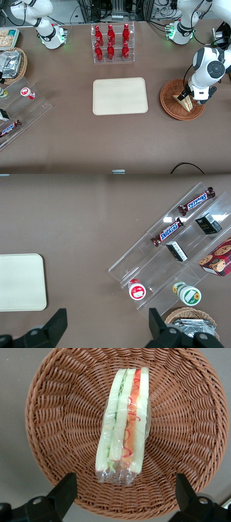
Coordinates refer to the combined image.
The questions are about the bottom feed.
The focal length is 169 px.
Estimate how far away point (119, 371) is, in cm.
24.1
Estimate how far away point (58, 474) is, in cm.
27.0
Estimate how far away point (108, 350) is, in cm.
24.5
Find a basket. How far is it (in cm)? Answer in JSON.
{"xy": [190, 402], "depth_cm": 27.2}
